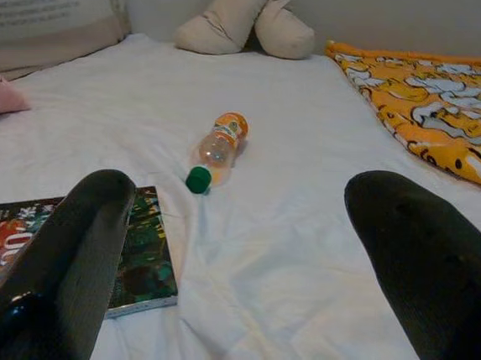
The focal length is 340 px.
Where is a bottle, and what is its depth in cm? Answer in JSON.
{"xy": [213, 156], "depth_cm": 49.0}
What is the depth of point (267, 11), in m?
1.147
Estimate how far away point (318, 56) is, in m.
1.193
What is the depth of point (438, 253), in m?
0.066
